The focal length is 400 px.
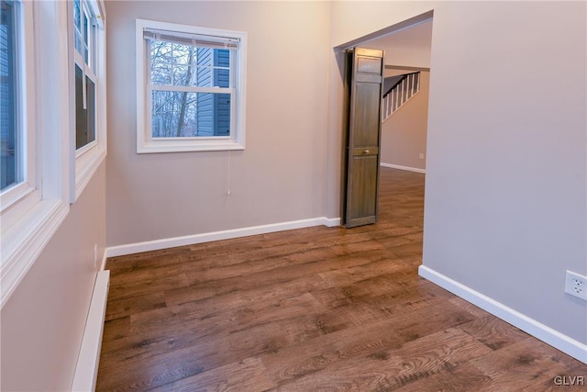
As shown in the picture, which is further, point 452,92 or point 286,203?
point 286,203

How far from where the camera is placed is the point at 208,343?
211cm

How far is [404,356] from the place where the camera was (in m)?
2.01

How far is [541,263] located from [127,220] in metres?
3.07

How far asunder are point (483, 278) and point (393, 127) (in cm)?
828

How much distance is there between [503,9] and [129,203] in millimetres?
3072

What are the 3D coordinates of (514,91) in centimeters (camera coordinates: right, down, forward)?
(124, -59, 227)

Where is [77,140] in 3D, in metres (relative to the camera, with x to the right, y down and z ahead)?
(-1.05, -0.27, 1.96)

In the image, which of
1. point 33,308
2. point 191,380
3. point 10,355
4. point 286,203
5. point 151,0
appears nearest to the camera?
point 10,355

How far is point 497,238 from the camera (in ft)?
7.95

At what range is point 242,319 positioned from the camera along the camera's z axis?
2.38m

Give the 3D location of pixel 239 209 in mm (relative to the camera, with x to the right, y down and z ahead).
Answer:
(-530, 136, 3980)

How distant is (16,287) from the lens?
30.6 inches

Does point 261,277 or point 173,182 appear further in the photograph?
point 173,182

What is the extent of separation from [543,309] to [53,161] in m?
2.40

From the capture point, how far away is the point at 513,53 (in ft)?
7.43

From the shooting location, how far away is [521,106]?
87.9 inches

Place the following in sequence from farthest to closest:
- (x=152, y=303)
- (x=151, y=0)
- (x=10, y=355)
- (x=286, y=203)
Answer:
(x=286, y=203), (x=151, y=0), (x=152, y=303), (x=10, y=355)

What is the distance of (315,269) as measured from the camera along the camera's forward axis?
318 cm

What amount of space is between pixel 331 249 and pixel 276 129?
1310mm

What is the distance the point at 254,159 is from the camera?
3973 mm

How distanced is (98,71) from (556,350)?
347cm

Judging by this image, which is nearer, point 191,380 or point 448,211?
point 191,380
